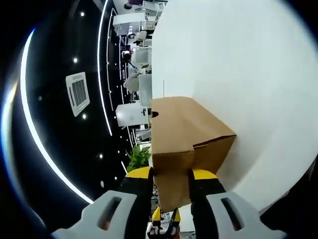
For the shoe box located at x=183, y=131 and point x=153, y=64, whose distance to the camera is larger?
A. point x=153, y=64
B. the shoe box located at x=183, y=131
A
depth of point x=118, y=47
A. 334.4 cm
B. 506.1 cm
B
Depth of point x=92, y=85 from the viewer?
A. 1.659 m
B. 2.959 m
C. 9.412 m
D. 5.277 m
B
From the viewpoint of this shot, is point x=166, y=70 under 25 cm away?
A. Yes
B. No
B
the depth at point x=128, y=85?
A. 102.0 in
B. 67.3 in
A
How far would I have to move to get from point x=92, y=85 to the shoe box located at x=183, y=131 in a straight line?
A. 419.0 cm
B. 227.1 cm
A
